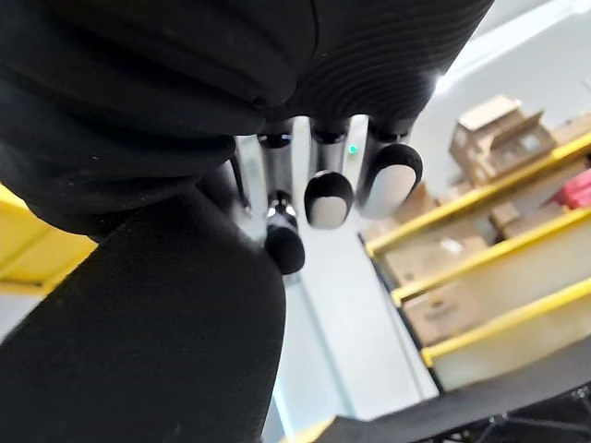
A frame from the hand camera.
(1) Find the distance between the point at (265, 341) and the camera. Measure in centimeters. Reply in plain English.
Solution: The range from the camera to the point at (265, 341) is 8.7 cm.
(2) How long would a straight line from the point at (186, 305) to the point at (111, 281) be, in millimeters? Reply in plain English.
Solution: Taking depth into account, the point at (186, 305) and the point at (111, 281) are 18 mm apart.
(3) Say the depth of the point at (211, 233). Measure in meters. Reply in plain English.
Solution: The point at (211, 233) lies at roughly 0.087 m from the camera.
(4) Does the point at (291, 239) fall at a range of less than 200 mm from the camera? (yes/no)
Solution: Yes.
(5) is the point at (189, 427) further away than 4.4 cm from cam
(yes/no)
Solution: Yes.
